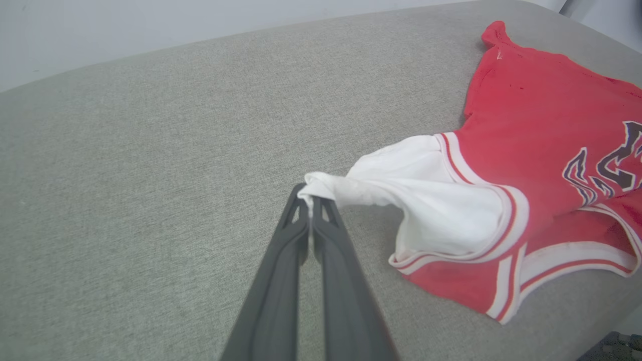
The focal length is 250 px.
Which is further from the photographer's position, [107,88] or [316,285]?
[107,88]

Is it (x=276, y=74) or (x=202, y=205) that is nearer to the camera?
(x=202, y=205)

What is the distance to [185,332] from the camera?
14.8 centimetres

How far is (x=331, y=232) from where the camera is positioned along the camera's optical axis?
0.076 meters

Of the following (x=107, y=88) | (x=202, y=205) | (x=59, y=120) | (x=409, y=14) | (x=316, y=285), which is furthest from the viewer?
(x=409, y=14)

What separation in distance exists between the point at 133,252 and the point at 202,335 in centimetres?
7.8

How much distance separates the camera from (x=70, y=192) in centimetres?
19.7

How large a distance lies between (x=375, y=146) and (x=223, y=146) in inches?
5.50

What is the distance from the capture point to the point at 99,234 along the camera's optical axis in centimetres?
17.6

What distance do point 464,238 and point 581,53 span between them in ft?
1.495

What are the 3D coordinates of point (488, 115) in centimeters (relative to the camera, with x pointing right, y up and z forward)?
(17.0, 5.8, 25.0)

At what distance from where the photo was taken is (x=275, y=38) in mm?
358

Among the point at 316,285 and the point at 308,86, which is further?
the point at 308,86

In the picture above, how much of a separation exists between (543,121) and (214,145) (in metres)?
0.325

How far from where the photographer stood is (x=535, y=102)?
0.266m

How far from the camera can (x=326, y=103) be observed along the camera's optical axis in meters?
0.260

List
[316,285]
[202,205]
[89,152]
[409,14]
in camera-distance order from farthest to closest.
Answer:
[409,14] > [89,152] > [202,205] > [316,285]

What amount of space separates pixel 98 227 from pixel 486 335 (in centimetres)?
28.6

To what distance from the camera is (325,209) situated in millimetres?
88

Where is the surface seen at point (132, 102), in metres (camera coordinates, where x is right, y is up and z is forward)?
(-0.211, 0.078, 0.268)

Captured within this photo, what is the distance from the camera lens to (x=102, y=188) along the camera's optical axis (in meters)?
0.199

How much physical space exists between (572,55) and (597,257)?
1.074 ft

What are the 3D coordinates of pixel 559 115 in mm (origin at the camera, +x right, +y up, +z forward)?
(250, 60, 250)
